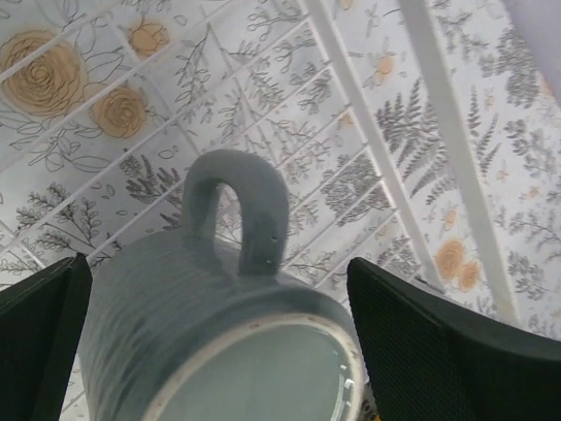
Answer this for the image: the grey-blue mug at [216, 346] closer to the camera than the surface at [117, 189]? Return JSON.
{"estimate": true}

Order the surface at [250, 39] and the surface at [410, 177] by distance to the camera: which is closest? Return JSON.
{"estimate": "surface at [250, 39]"}

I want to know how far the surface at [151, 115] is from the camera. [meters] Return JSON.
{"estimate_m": 0.230}

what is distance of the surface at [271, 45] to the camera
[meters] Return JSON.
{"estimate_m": 0.259}

